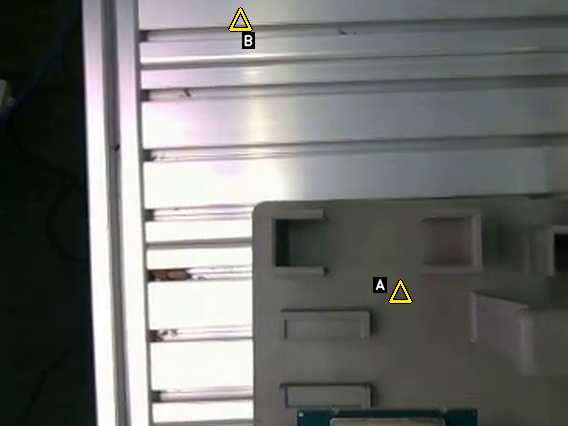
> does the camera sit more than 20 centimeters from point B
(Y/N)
Y
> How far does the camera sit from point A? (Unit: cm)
38.9
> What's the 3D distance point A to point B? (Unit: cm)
20.8
